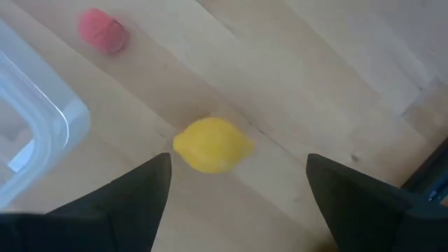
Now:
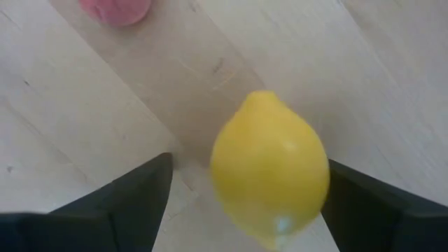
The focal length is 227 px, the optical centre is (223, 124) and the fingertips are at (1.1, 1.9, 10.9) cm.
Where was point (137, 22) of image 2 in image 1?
[119, 49]
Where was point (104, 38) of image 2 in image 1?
[104, 61]
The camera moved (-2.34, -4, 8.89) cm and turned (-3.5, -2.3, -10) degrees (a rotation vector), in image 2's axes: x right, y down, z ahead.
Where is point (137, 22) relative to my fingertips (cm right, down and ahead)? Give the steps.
Match in image 1: (119, 49)
Lens distortion: small
Without the rotation = (119, 49) rotated by (3.5, 2.3, 10) degrees = (143, 18)
Shift in x = 143 − 137 = 6 px, too small to triangulate
Estimated depth ≈ 9.4 cm
Right of the camera = (x − centre x) × depth / focal length = (137 − 223) × 9.4 / 227 = -3.6 cm
Down from the camera = (y − centre y) × depth / focal length = (22 − 124) × 9.4 / 227 = -4.2 cm
Offset = (right, down, depth) − fingertips = (-3.6, -4.2, 9.4) − (1.1, 1.9, 10.9) = (-4.7, -6.1, -1.5) cm
Between the fingers? no
